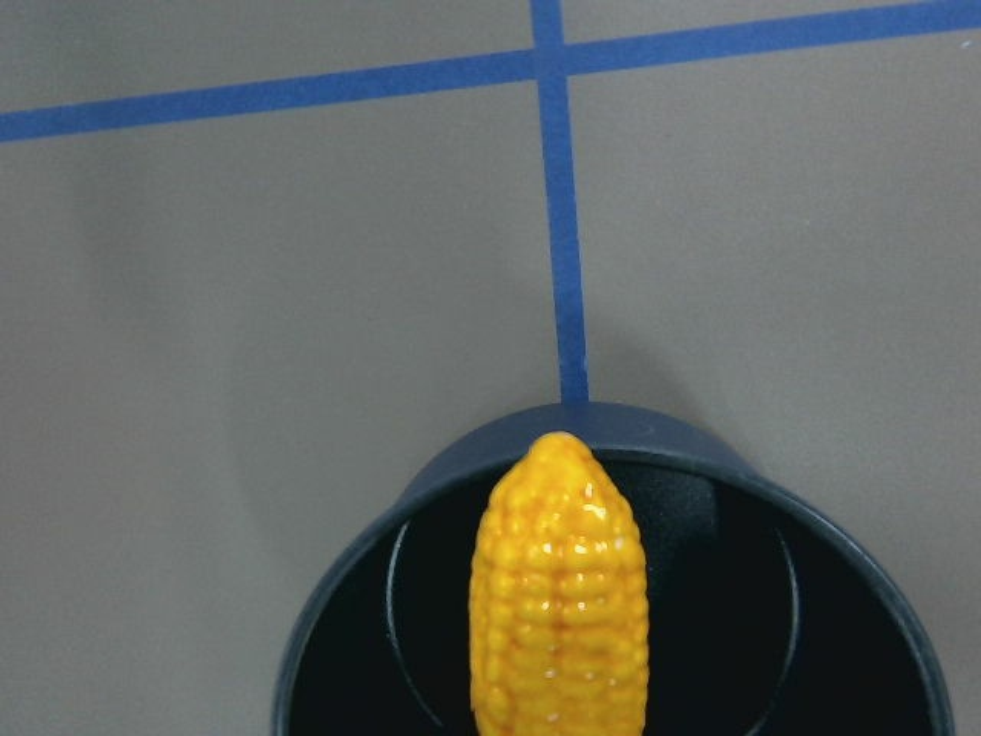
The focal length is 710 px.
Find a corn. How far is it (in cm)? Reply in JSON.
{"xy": [557, 578], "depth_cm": 14.0}
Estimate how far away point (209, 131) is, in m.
0.250
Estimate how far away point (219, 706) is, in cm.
28.2
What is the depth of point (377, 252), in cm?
25.1
